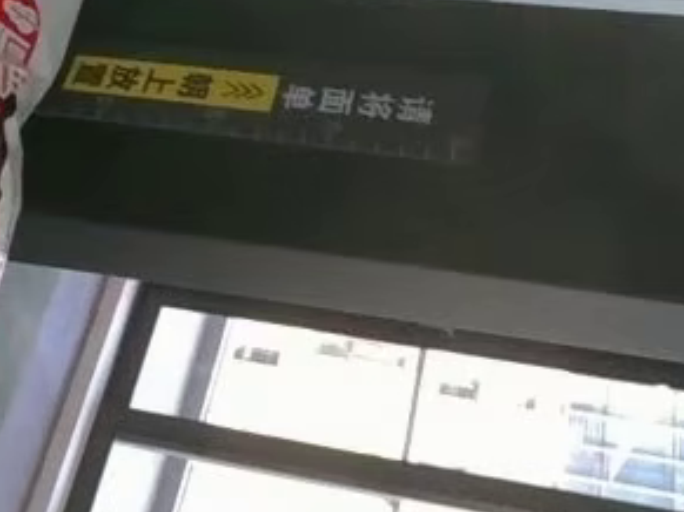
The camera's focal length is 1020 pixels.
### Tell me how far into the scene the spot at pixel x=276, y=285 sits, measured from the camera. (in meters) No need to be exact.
approximately 0.38 meters

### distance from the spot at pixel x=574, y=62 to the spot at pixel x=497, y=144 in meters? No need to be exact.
approximately 0.05 meters

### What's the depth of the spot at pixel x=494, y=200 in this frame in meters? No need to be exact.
approximately 0.37 meters

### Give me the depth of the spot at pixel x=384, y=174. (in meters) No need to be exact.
approximately 0.38 meters

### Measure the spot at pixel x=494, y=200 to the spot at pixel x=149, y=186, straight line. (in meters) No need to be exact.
approximately 0.12 meters

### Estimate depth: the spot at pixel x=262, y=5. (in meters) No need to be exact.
approximately 0.43 meters

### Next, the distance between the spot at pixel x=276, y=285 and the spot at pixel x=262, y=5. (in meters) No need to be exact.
approximately 0.12 meters

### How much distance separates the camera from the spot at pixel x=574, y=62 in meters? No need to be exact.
approximately 0.40 meters

